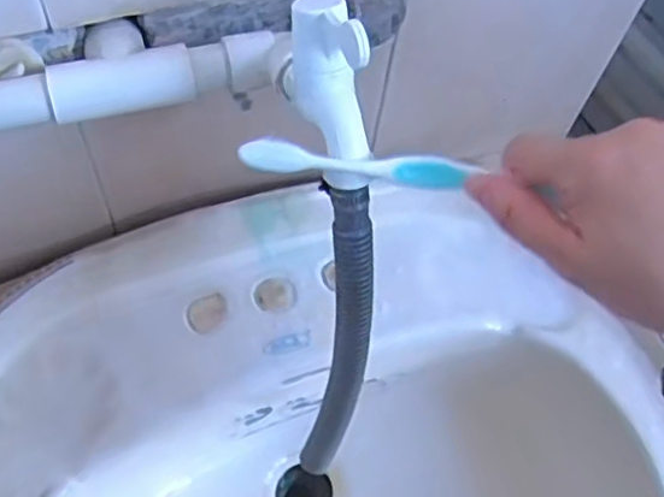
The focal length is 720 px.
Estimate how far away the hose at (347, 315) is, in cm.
39.7
